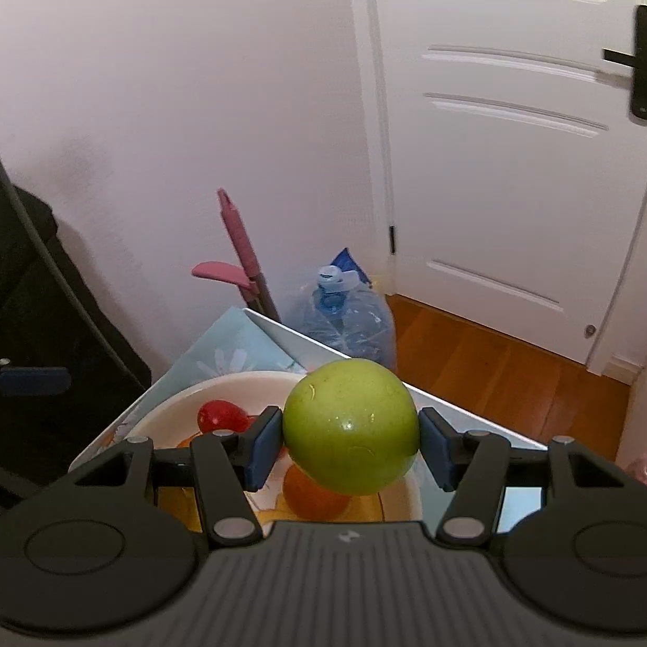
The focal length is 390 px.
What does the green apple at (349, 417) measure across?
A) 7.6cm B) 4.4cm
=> B
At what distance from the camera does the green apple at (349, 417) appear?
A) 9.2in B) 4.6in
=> B
